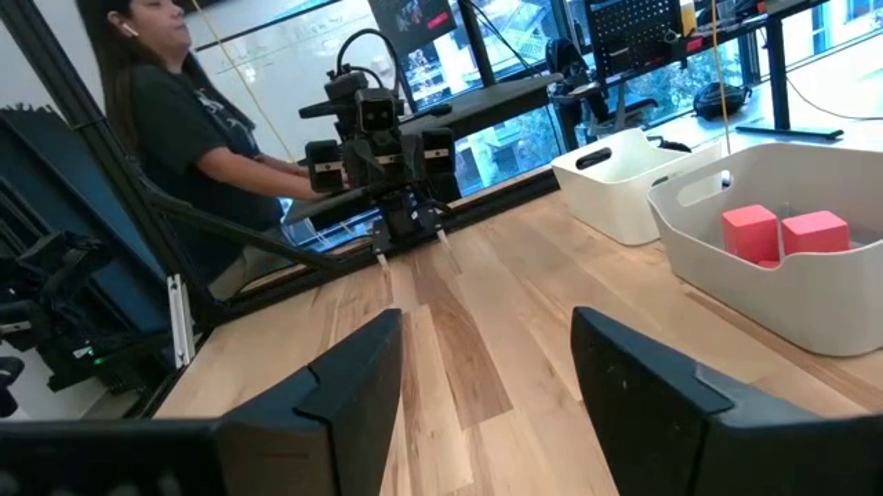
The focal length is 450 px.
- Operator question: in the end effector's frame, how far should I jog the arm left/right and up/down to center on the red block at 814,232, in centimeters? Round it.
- Move 24 centimeters right and 4 centimeters down.
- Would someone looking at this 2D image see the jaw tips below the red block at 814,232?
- Yes.
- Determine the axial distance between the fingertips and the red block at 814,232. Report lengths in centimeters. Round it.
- Approximately 19 centimeters.
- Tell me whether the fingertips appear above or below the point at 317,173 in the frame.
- In the frame, the fingertips are below the point at 317,173.
